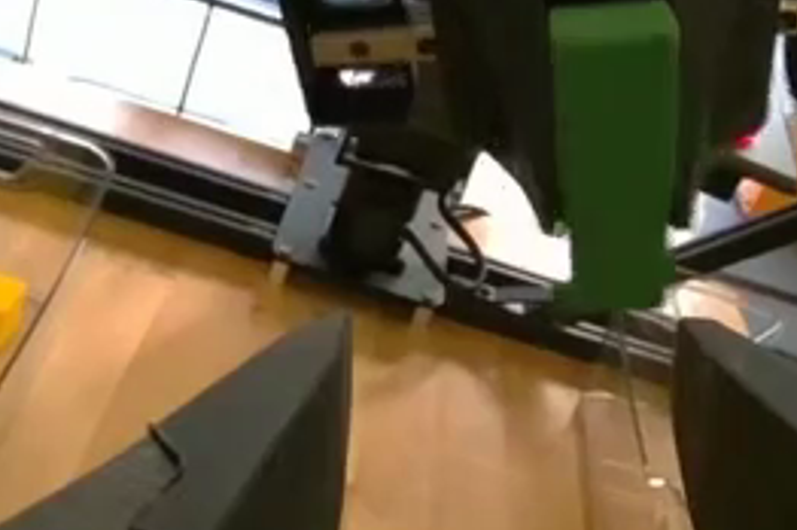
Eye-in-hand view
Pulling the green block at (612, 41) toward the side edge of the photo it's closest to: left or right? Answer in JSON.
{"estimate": "right"}
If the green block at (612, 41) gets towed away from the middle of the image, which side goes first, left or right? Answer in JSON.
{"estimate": "right"}
